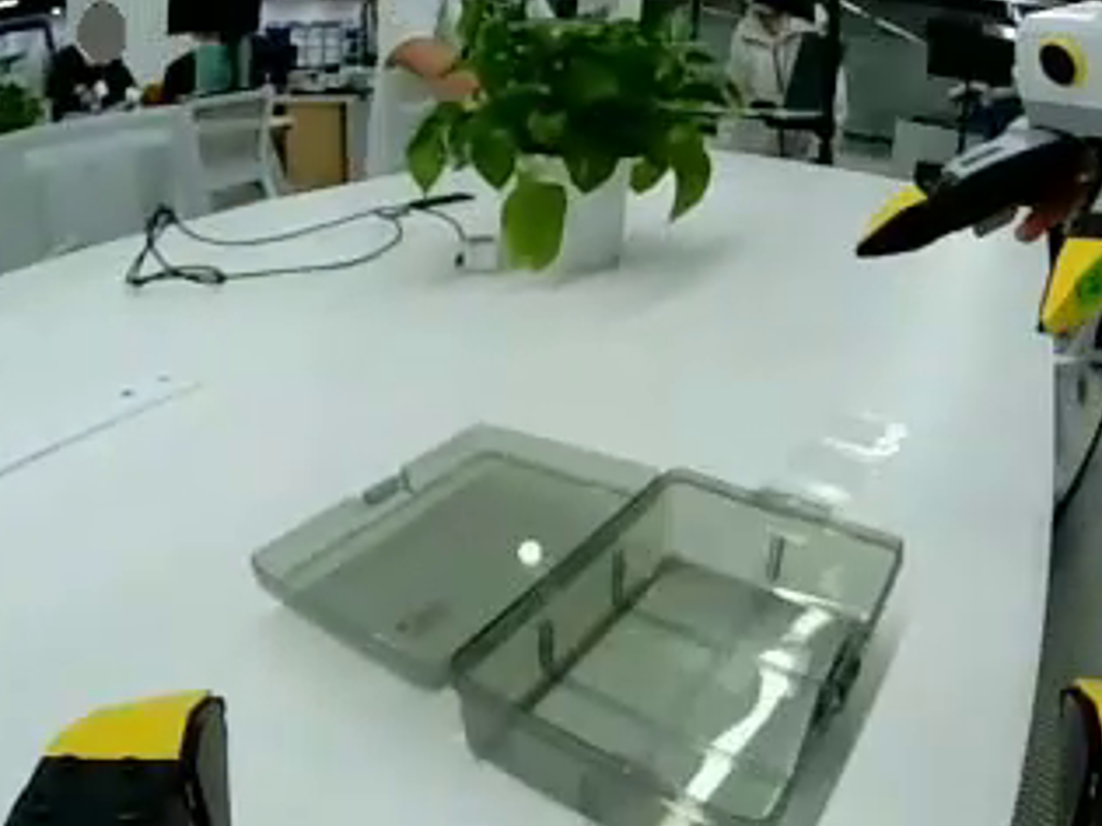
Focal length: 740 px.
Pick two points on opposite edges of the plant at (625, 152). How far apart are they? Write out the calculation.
Physical size ≈ 24.6 cm
Edges: (481, 93), (704, 184)
Apparent size = sqrt((704 - 481)^2 + (184 - 93)^2) = 241 px
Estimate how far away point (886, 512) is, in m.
0.395
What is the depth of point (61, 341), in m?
0.542
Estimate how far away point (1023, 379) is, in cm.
59.0
